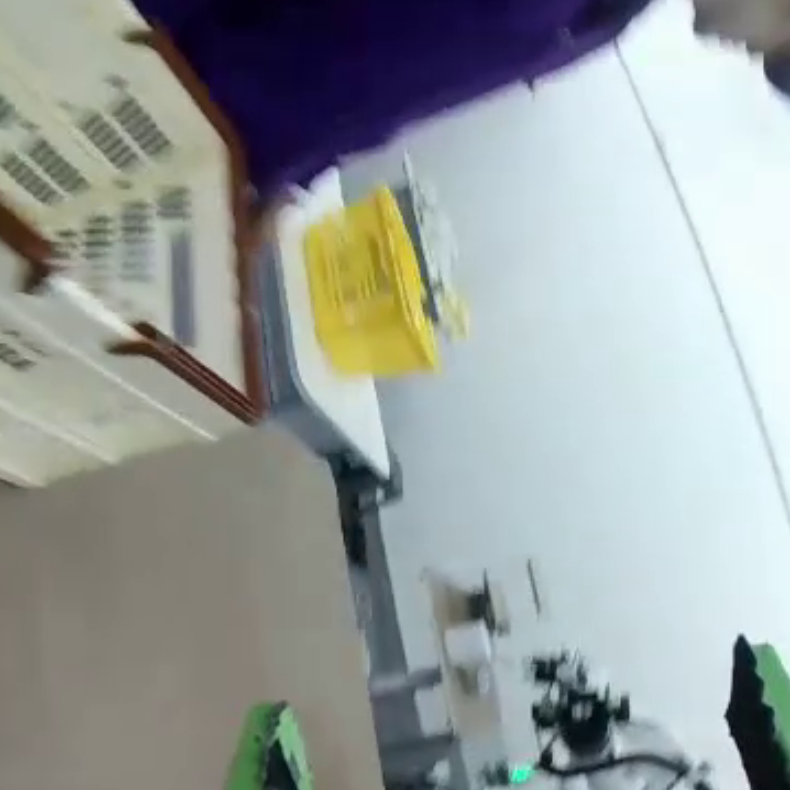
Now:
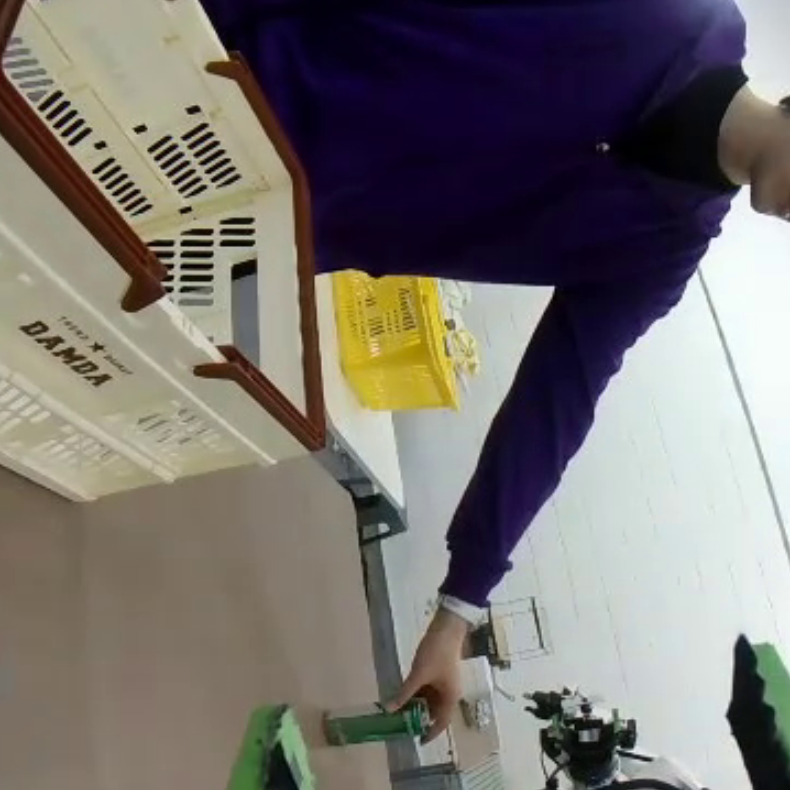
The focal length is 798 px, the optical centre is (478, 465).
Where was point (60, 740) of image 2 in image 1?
[12, 730]
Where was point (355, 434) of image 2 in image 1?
[333, 403]
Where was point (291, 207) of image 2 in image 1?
[227, 174]
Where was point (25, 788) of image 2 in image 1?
out of view
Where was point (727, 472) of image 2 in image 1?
[721, 427]
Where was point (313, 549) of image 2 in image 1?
[287, 522]
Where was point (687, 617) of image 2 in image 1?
[686, 575]
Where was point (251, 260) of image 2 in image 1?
[190, 231]
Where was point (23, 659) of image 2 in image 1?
out of view
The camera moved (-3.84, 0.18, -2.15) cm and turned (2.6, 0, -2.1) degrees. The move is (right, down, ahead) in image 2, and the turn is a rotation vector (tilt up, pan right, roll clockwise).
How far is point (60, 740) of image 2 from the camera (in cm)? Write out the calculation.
Same point in image 1: (12, 730)
Lens distortion: too large to triangulate
Estimated depth ~ 46.7 cm
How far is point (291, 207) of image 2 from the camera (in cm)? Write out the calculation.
Same point in image 1: (227, 174)
Lens distortion: too large to triangulate
Estimated depth ~ 60.6 cm
